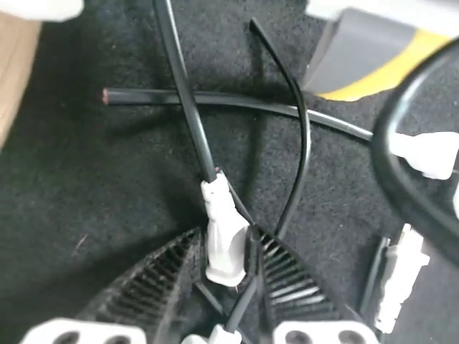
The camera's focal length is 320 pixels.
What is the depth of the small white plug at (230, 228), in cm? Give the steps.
True size ≈ 1.4 cm
Edges: (207, 230), (247, 228)
Size in the image = √((247 - 207)² + (230 - 228)²) = 40 px
Distance = focal length · true size / size in the image = 320 · 1.4 / 40 = 11.2 cm
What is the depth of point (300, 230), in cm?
15.0
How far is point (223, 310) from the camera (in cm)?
14.0
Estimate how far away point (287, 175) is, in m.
0.143
